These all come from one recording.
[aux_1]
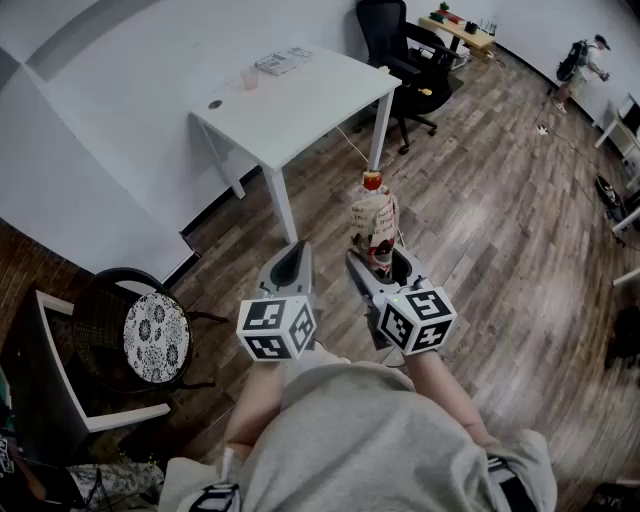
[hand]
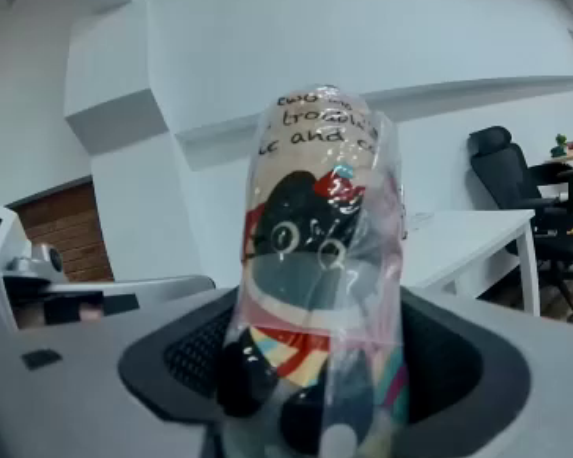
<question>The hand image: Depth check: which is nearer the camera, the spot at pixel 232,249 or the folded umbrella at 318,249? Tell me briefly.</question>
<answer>The folded umbrella at 318,249.</answer>
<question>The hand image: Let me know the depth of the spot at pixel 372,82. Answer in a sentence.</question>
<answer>It's 992 mm away.</answer>
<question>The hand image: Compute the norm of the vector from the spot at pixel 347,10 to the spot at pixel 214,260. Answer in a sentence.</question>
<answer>It comes to 1541 mm.</answer>
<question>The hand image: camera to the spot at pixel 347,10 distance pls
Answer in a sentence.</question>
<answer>That's 939 mm.</answer>
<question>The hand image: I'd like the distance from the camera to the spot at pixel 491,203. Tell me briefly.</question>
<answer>Approximately 1288 mm.</answer>
